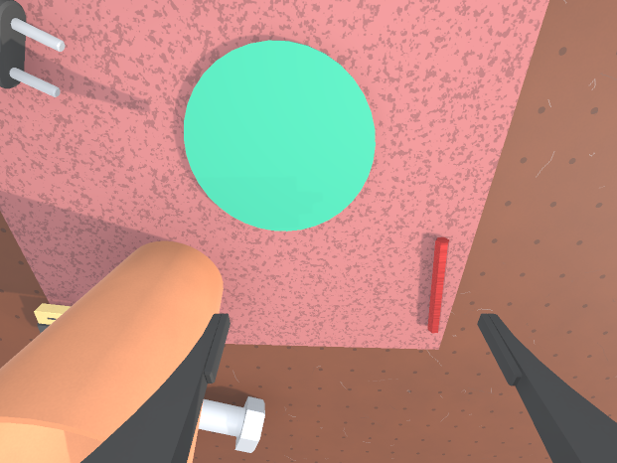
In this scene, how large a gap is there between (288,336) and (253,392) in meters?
0.073

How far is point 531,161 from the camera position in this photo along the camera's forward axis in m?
0.159

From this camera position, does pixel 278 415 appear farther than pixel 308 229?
Yes

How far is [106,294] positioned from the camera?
140 mm

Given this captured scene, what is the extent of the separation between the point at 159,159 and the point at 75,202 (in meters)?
0.056

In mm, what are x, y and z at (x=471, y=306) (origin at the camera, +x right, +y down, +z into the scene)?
(101, 47, 208)

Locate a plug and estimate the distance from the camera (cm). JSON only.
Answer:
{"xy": [13, 45], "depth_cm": 13.0}

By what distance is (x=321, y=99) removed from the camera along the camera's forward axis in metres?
0.142

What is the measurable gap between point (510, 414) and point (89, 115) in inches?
13.66

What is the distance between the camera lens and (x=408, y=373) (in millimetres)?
243

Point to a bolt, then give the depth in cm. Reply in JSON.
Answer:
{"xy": [235, 421], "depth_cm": 24.4}

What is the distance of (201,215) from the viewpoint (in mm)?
177

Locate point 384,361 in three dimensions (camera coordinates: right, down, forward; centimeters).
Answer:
(5.4, 9.2, 23.6)

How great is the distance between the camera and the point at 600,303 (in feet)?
0.670

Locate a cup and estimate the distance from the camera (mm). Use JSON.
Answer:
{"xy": [100, 360], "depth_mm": 110}

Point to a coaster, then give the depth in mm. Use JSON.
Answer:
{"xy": [279, 135], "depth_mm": 150}

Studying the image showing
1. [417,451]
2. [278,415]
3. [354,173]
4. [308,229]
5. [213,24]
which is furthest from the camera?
[417,451]

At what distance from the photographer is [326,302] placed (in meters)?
0.207

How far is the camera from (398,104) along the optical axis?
0.479ft

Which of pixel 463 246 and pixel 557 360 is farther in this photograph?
pixel 557 360
